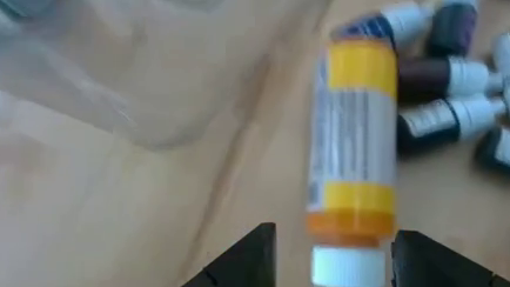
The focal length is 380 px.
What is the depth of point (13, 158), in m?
0.176
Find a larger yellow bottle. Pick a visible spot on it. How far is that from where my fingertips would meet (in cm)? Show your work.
Where the fingertips would meet: at (339, 242), depth ≈ 11.0 cm
Larger yellow bottle: at (354, 137), depth ≈ 14.1 cm
Forward = object depth - fingertip depth = 14.1 - 11.0 = 3.1 cm
Right of the fingertips ≈ 0.8 cm
Down from the fingertips ≈ -3.3 cm
Straight-line distance = √(forward² + right² + down²) = √(3.1² + 0.8² + (-3.3)²) = 4.6 cm
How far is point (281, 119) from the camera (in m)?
0.177
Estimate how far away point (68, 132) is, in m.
0.178
